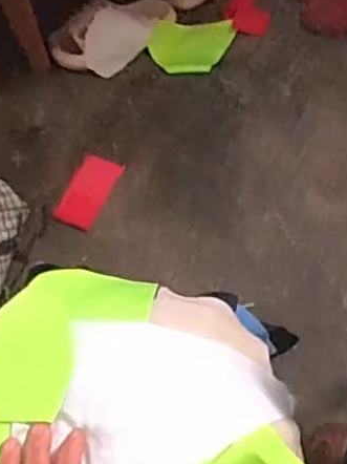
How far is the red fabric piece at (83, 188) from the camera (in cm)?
106.6
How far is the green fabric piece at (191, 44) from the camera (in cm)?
117.4
